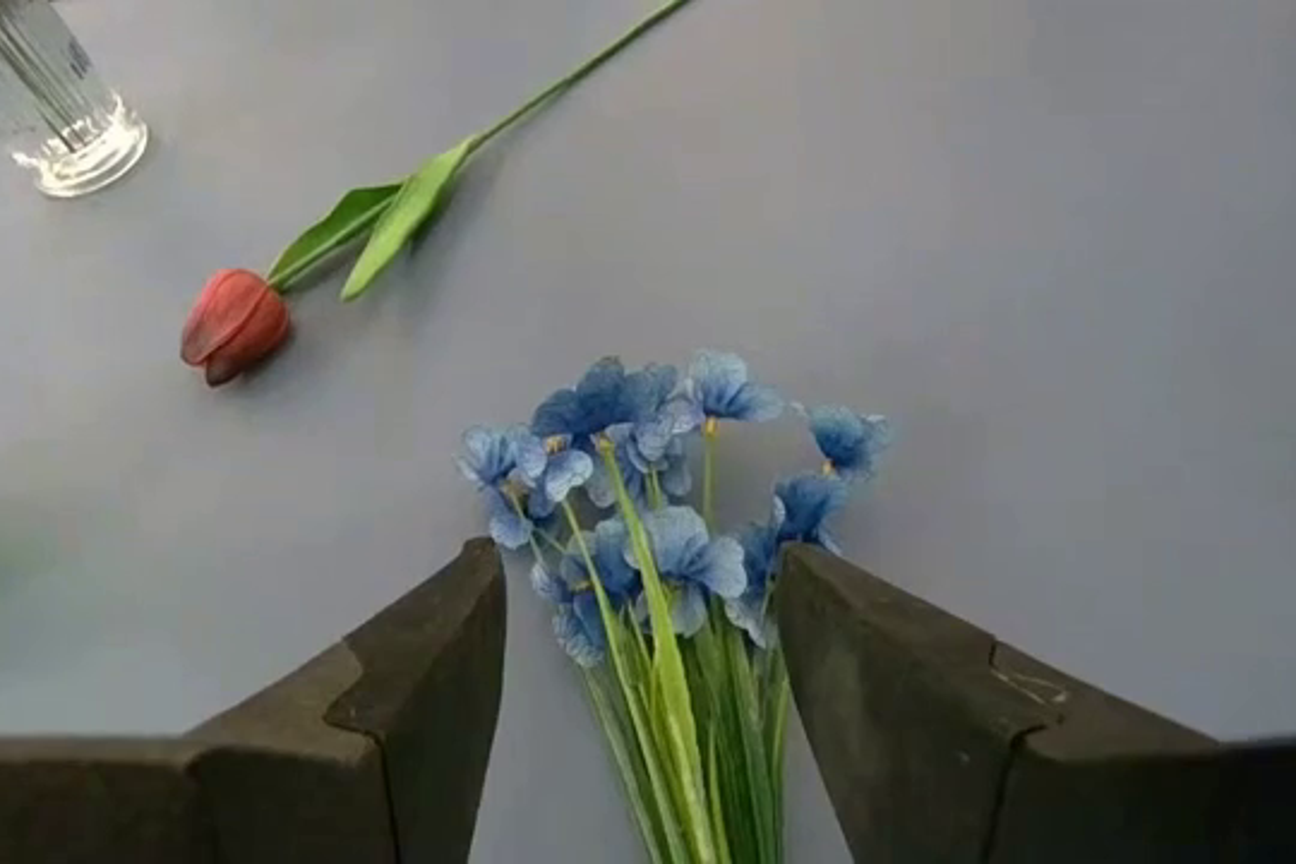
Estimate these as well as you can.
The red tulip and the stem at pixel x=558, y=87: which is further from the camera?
the stem
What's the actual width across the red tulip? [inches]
around 1.7 inches
